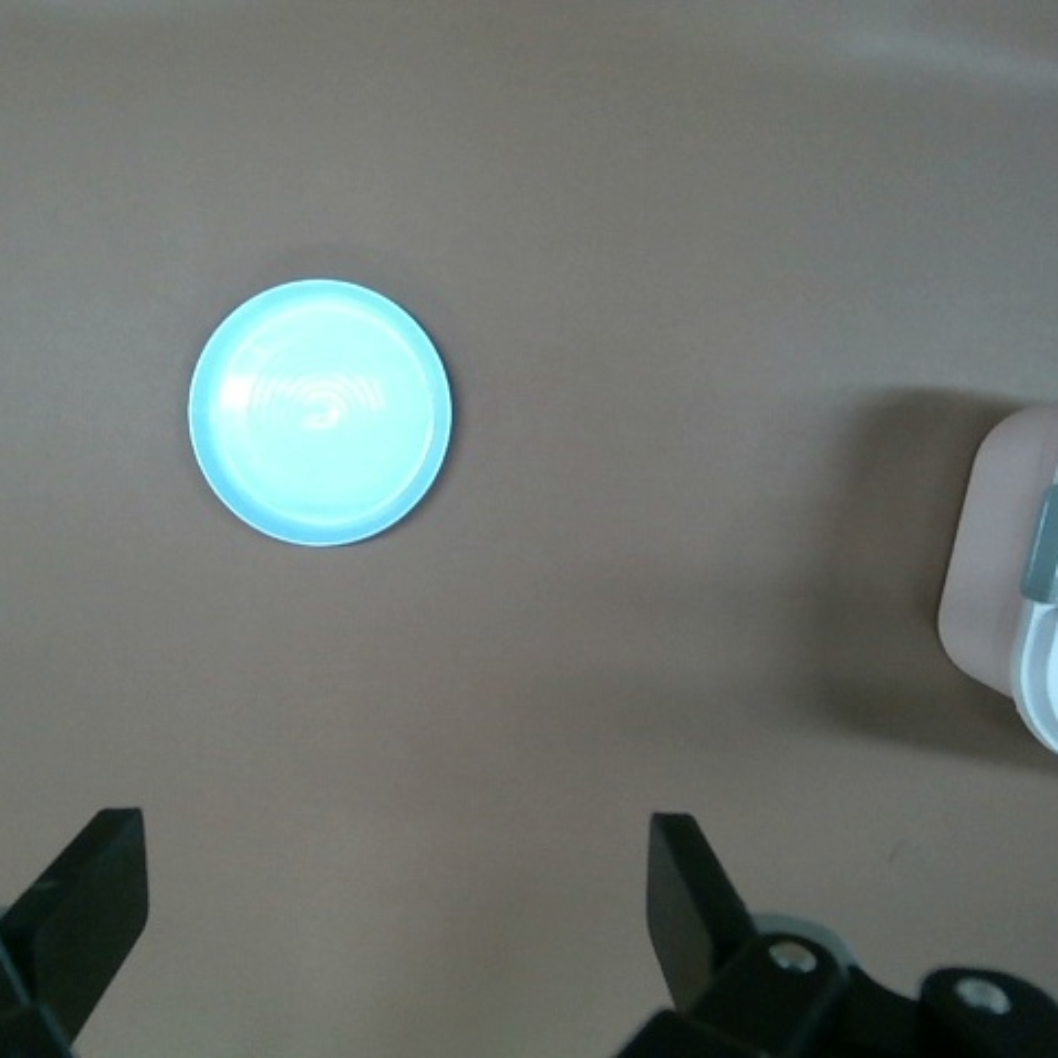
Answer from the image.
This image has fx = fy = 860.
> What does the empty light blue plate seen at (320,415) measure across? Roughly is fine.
Roughly 188 millimeters.
